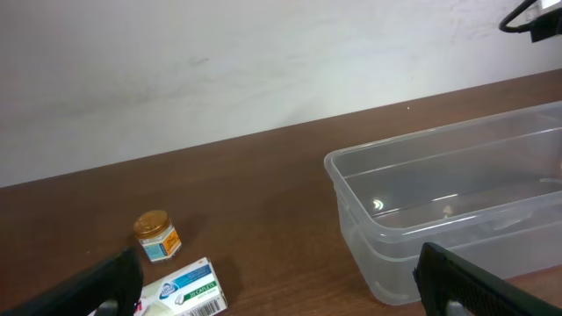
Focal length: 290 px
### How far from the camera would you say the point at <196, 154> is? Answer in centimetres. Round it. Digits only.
57

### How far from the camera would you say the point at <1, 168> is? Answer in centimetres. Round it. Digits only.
56

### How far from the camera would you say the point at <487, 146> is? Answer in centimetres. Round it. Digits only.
33

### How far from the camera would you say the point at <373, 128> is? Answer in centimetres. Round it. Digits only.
56

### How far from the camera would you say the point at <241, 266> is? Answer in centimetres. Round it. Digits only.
31

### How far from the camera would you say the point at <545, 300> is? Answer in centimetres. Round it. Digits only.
24

